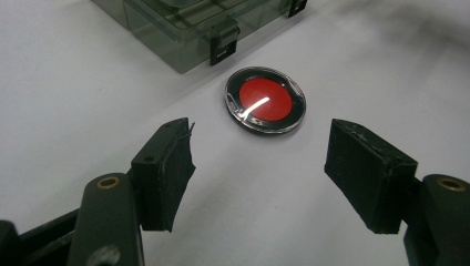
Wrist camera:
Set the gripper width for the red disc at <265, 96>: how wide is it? Roughly 39 mm.
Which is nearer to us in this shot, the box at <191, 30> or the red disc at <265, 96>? The box is closer to the camera.
